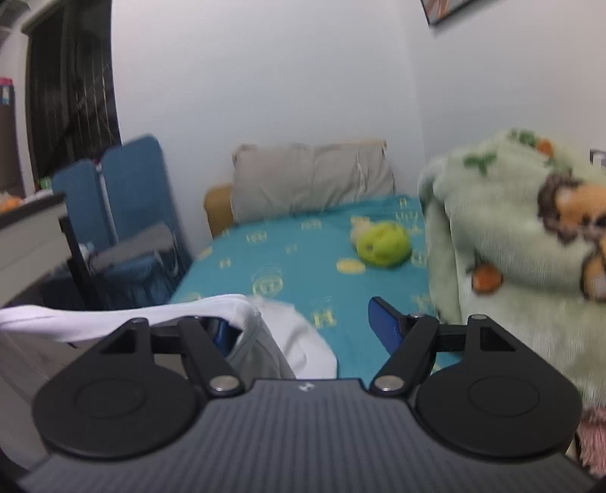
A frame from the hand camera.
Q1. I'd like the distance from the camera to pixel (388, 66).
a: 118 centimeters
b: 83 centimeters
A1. a: 118 centimeters

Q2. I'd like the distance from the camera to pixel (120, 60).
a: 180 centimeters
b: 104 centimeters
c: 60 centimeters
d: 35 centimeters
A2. b: 104 centimeters

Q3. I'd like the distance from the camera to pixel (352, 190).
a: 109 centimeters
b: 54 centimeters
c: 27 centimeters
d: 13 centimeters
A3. a: 109 centimeters

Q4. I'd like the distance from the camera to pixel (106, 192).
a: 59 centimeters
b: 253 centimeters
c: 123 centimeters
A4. c: 123 centimeters

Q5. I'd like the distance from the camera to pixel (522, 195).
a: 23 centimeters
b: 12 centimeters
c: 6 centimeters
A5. a: 23 centimeters

